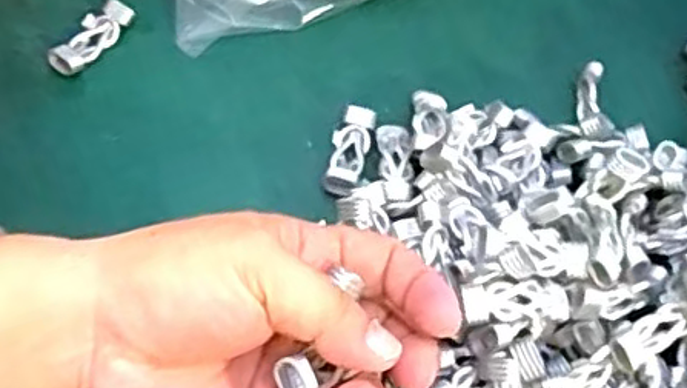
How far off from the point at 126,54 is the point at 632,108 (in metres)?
0.244

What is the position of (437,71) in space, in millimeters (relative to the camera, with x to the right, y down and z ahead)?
(46, -60, 424)

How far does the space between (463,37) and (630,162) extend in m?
0.121

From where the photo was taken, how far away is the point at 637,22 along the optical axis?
0.448m

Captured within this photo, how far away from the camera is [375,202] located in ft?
1.156

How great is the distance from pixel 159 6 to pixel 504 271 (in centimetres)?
21.4

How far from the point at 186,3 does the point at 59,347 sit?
0.682 feet

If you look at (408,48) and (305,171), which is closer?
(305,171)

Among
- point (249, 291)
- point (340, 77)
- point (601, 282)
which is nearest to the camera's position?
point (249, 291)

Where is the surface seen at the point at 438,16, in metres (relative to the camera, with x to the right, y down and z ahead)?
(0.049, -0.091, 0.438)

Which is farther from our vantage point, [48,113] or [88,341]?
[48,113]

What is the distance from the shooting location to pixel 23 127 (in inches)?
15.15

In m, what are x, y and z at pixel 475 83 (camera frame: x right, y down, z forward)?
(0.066, -0.055, 0.428)

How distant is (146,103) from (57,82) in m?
0.042

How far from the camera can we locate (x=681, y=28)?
45.0 centimetres

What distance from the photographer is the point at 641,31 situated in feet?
1.457

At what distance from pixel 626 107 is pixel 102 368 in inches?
10.91

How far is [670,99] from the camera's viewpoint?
1.397 feet

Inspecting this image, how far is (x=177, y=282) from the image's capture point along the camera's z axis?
9.78 inches

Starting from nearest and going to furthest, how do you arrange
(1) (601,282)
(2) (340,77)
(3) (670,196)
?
1. (1) (601,282)
2. (3) (670,196)
3. (2) (340,77)

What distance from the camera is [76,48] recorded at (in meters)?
0.398

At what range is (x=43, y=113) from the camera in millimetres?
389

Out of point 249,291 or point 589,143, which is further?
point 589,143
